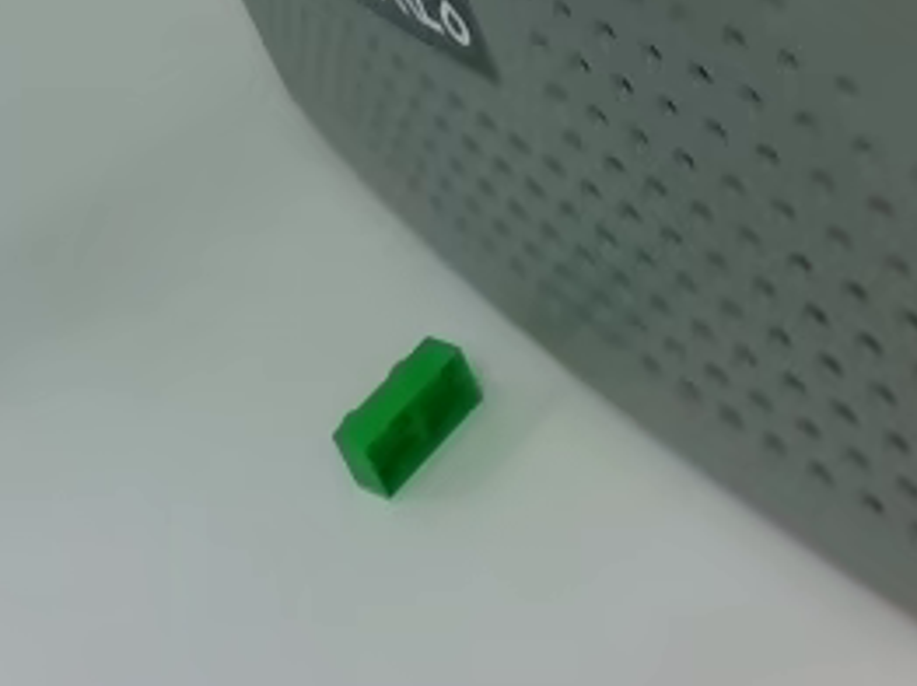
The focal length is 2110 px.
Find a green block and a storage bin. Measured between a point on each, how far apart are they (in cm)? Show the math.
Green block: pixel (425, 397), depth ≈ 42.8 cm
Storage bin: pixel (820, 92), depth ≈ 26.6 cm
Offset across the image ≈ 5.9 cm
Depth offset = 42.8 − 26.6 = 16.2 cm
Distance = √(offset across the image² + depth offset²) = √(5.9² + 16.2²) = 17.2 cm
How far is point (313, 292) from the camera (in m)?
0.487
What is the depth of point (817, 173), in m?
0.280
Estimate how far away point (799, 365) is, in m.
0.320
